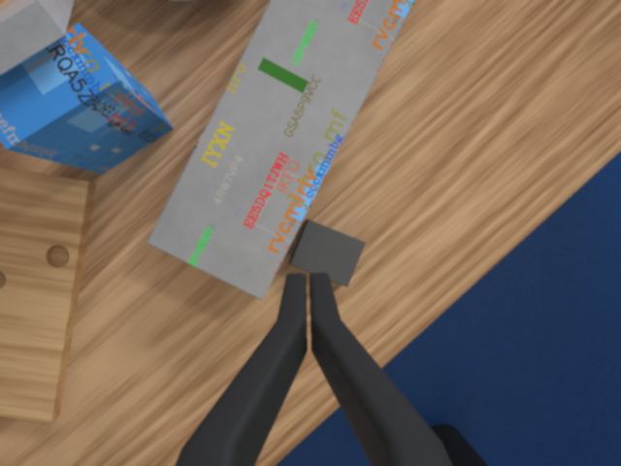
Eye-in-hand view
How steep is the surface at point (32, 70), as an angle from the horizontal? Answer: 0 deg
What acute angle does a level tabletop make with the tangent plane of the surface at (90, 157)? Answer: 90 deg
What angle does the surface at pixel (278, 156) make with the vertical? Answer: 90 deg
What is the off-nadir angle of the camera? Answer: 4 deg
